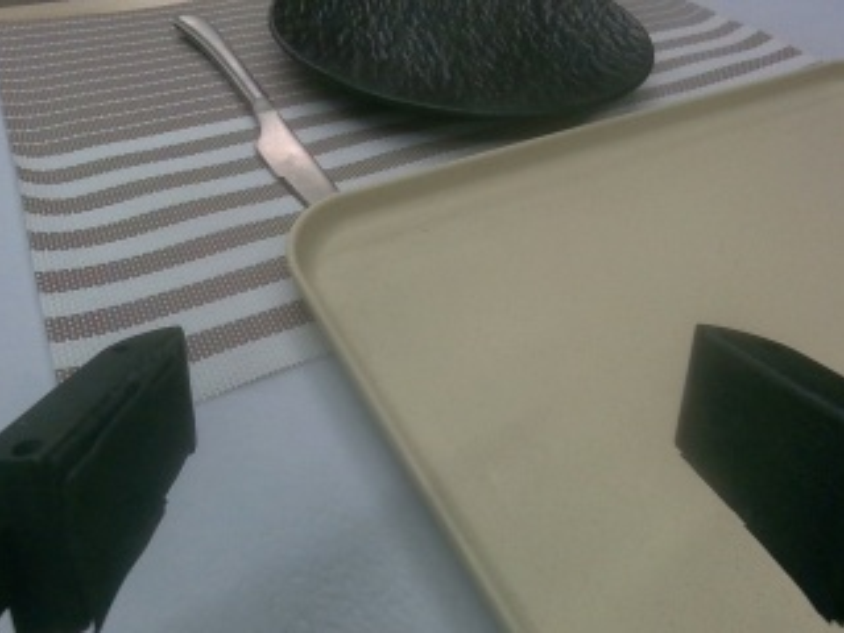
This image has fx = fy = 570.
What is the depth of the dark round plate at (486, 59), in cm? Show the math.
Real span ≈ 18.6 cm
Opposite edges: (296, 58), (652, 58)
Span in pixels = 652 - 296 = 356 px
Distance from the camera = focal length × real span / span in pixels = 570 × 18.6 / 356 = 29.8 cm
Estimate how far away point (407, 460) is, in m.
0.15
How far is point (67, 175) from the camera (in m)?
0.24
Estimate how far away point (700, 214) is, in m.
0.24
